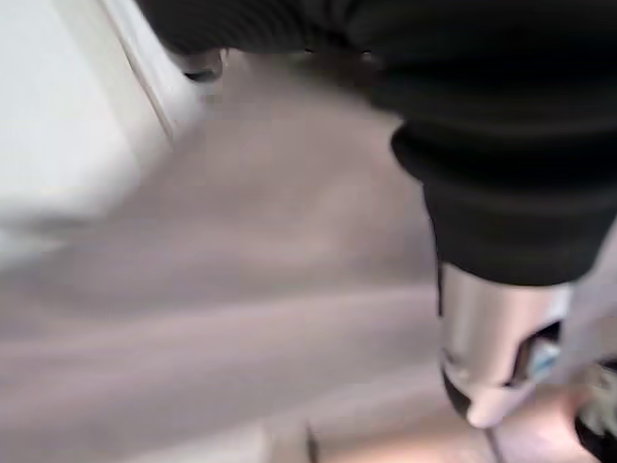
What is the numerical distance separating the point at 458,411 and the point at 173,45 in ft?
0.418

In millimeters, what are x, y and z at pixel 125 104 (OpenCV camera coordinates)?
(-97, -66, 177)

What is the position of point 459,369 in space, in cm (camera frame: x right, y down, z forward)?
(4.1, 3.8, 8.5)

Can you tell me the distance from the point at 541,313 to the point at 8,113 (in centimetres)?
23.9

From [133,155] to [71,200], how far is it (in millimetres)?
49

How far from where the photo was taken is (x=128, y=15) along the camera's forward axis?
0.160 metres

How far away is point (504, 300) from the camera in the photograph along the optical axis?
0.225ft

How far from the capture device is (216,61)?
0.331 ft

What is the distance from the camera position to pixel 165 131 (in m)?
0.185

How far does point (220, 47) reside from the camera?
3.08 inches

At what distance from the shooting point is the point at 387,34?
5.4 centimetres

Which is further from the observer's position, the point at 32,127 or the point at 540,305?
the point at 32,127

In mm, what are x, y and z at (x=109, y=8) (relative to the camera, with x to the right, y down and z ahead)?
(-90, -100, 154)

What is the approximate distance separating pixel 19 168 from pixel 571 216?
24.4 centimetres

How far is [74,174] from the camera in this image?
0.191m

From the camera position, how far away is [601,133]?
4.7cm

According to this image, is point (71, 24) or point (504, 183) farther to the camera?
point (71, 24)

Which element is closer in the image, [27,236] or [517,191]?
[517,191]

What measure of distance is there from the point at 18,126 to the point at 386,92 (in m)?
0.201

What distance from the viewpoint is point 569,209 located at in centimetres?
5.1
